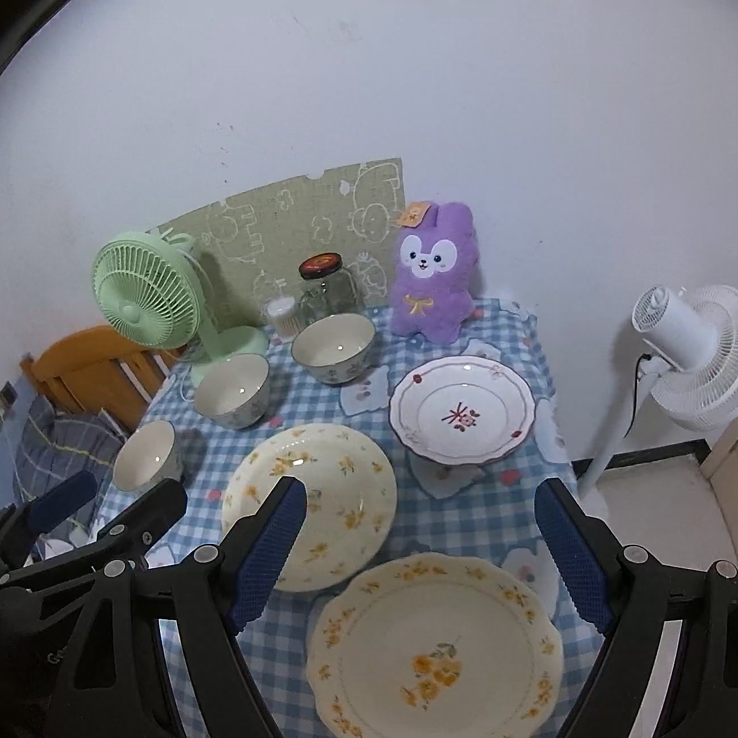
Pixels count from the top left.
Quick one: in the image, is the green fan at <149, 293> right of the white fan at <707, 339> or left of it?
left
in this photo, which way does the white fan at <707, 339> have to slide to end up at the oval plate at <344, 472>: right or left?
left
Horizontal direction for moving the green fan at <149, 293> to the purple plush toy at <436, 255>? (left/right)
right
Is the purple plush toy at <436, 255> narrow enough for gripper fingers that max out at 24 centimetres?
Yes
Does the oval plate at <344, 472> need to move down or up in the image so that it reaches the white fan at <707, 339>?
up
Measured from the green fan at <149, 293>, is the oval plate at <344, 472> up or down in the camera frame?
down
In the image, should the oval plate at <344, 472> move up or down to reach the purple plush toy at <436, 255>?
up
